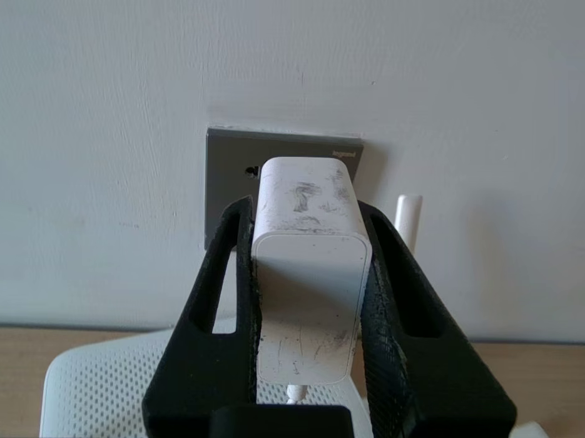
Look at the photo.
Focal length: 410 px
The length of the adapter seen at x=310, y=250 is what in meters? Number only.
0.067
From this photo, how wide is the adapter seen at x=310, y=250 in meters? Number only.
0.027
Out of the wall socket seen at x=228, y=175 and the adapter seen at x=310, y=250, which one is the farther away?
wall socket
